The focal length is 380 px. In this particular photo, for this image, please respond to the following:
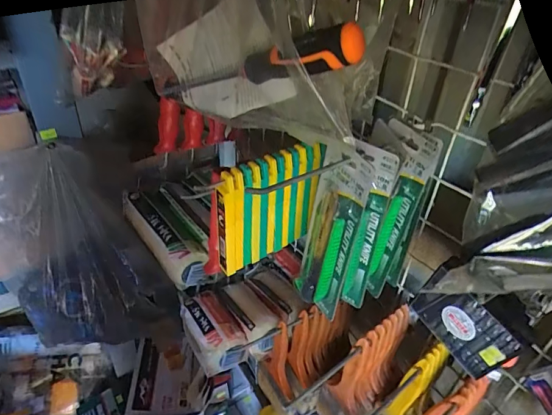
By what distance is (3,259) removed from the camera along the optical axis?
66.0cm

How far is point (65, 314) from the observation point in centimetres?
65.3

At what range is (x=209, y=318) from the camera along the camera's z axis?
534 millimetres

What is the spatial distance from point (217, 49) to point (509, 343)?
1.158ft

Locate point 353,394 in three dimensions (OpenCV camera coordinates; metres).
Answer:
(0.092, 0.223, 0.451)

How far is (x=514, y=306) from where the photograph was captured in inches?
11.17

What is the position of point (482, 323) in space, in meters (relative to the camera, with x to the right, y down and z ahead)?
(0.164, 0.092, 0.301)

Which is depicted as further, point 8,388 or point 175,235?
point 8,388

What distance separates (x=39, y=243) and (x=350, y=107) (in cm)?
57.4

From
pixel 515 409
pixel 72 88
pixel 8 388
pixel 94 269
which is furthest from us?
pixel 8 388

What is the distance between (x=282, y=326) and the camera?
0.482 metres

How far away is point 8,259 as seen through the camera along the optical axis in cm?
65.6

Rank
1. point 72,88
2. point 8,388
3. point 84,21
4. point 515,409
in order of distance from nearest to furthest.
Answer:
point 515,409 → point 84,21 → point 72,88 → point 8,388

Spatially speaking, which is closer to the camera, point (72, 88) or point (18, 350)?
point (72, 88)

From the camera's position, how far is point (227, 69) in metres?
0.363

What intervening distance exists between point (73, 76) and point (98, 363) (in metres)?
0.768

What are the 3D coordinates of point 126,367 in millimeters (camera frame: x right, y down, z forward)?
(-382, 406, 966)

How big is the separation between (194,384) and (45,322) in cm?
32.0

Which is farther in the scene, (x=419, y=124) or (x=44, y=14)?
(x=44, y=14)

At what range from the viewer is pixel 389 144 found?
353 millimetres

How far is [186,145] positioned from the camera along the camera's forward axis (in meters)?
0.566

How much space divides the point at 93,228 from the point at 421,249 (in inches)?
21.48

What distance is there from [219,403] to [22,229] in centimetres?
64.7
